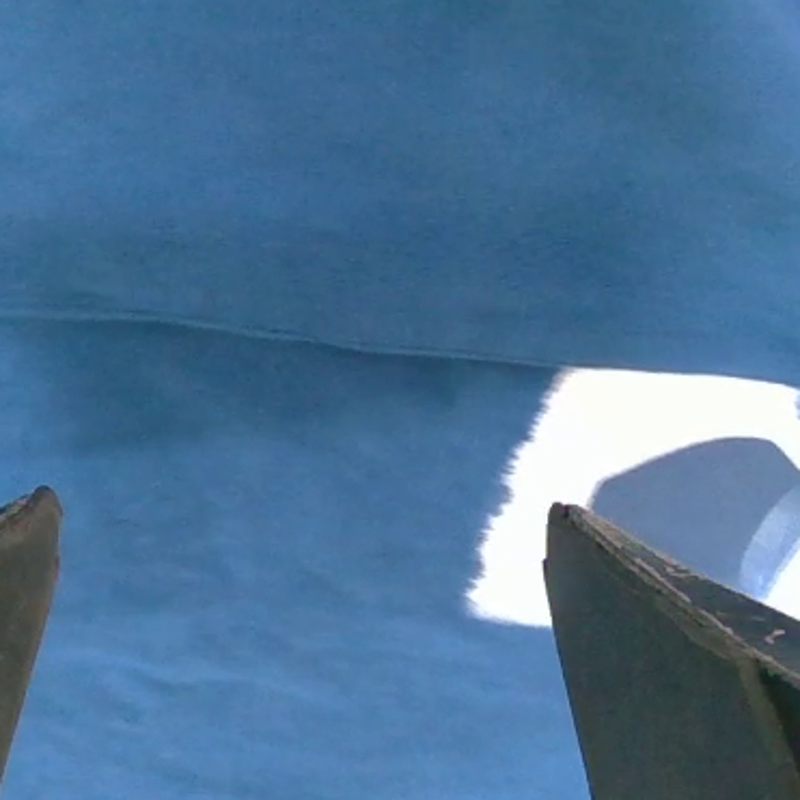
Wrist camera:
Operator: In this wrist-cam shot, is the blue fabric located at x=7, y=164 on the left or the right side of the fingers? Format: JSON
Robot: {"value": "left"}
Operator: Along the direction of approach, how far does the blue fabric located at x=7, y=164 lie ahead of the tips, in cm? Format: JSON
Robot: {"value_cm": 4.9}
